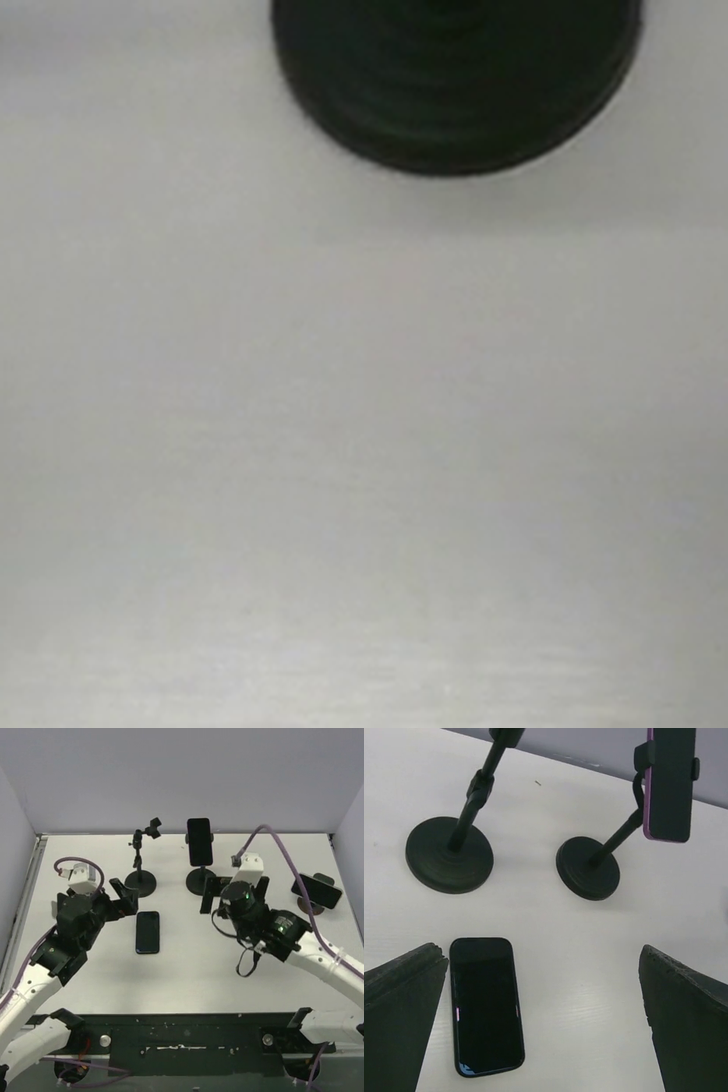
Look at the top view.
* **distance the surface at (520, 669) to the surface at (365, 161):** 15.7 centimeters.
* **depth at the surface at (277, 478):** 42.8 centimeters.
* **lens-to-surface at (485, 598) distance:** 40.8 centimeters.
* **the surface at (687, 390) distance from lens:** 41.8 centimeters.
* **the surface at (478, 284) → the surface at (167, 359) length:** 9.3 centimeters.
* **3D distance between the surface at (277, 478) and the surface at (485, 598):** 6.8 centimeters.
